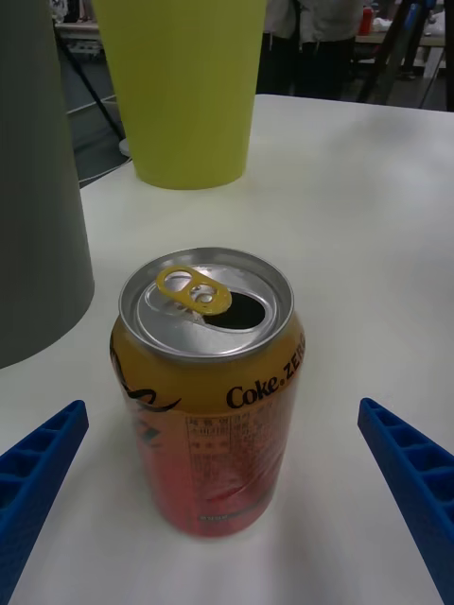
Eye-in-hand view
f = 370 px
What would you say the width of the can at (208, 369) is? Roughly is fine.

6 cm.

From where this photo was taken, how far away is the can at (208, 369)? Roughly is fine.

10 cm.

